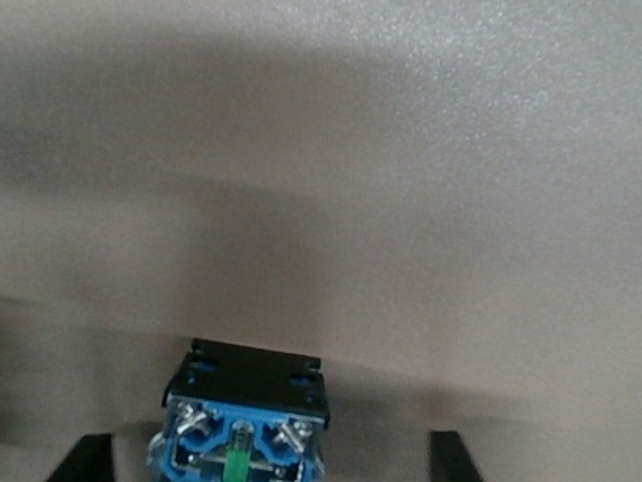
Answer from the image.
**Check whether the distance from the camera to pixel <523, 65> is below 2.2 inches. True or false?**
False.

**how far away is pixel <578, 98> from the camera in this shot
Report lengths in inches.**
Approx. 5.4 inches.

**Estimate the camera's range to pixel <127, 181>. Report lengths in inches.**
Approx. 5.5 inches.

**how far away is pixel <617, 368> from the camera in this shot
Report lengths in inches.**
Approx. 6.1 inches.

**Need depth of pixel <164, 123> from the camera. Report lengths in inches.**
Approx. 5.3 inches.

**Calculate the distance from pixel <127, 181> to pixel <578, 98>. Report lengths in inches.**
Approx. 4.1 inches.

